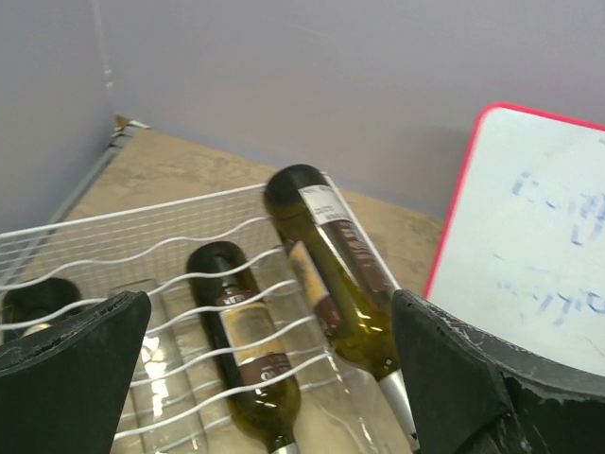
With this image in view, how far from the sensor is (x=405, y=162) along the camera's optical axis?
0.63 meters

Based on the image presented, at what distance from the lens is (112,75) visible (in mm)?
633

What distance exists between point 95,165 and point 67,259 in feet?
0.67

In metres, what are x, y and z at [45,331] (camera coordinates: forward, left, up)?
(0.096, 0.063, -0.026)

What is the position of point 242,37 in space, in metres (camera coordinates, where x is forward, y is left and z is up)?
(0.543, 0.081, 0.255)

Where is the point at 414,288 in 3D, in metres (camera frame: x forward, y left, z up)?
(0.586, -0.160, -0.087)

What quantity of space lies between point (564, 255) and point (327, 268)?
1.026 feet

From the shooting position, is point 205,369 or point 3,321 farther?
point 205,369

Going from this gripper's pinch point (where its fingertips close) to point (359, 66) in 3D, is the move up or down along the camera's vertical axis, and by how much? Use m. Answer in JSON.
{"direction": "up", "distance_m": 0.237}

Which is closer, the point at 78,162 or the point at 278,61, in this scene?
the point at 278,61

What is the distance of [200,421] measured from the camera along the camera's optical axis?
41.7cm

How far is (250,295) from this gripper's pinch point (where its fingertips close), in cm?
29.5

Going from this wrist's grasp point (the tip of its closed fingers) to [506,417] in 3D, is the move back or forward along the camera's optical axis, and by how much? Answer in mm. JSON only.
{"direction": "back", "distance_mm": 74}

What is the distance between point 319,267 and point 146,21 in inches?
17.24

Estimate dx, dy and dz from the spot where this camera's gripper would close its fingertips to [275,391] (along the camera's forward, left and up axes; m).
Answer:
(0.237, 0.013, -0.130)

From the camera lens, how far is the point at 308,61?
547 mm

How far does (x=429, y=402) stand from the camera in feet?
0.36

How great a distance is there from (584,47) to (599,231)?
21.0 centimetres

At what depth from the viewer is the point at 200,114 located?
0.65m

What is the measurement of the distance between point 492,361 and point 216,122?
2.060ft

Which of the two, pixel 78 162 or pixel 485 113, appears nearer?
pixel 485 113

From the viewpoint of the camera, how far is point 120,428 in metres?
0.39

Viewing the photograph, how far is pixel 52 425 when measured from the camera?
0.283ft

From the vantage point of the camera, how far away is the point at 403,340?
134 mm

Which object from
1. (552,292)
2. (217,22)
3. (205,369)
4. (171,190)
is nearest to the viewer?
(205,369)

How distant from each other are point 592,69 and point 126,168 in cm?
63.2

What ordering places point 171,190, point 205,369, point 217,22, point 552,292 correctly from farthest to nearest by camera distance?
point 171,190 > point 217,22 > point 552,292 > point 205,369
